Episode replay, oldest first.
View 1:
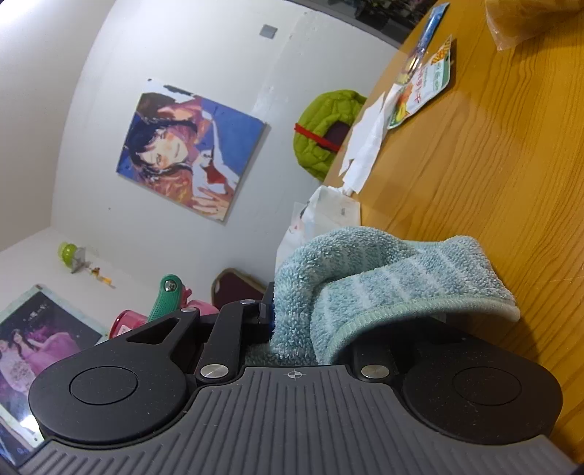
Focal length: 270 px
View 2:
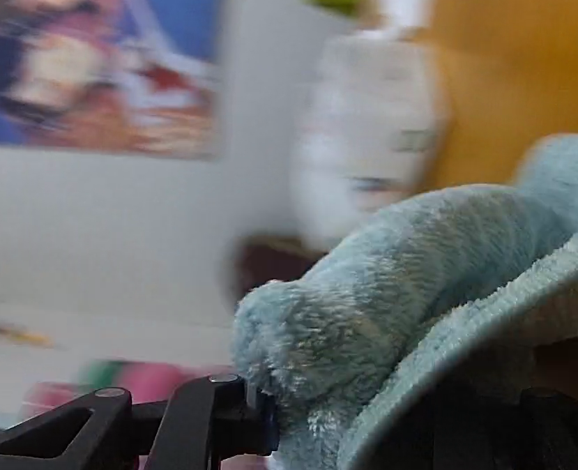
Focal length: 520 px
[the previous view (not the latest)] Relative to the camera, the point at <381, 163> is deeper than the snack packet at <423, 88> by 8.3 cm.
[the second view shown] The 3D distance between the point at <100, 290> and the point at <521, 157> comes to 223.4 cm.
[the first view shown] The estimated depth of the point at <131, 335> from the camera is 6.8 cm.
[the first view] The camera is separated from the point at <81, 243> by 192.4 cm.
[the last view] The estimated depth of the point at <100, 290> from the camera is 222.1 cm.
